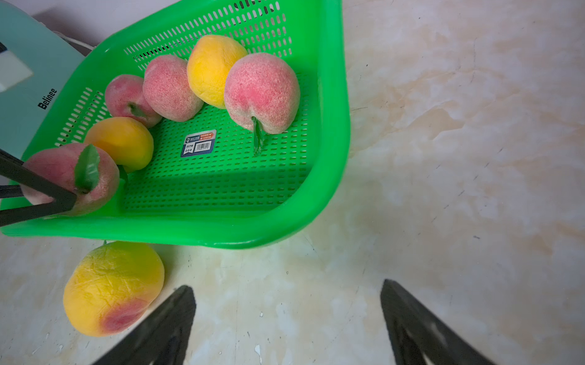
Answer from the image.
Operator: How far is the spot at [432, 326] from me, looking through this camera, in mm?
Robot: 70 millimetres
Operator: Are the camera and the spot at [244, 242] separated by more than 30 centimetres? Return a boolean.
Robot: false
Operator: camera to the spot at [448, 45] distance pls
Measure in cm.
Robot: 22.1 centimetres
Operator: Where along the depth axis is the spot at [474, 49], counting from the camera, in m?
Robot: 0.211 metres
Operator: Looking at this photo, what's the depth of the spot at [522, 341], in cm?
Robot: 13.6 centimetres
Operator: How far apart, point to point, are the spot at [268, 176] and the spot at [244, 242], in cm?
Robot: 12.1 centimetres
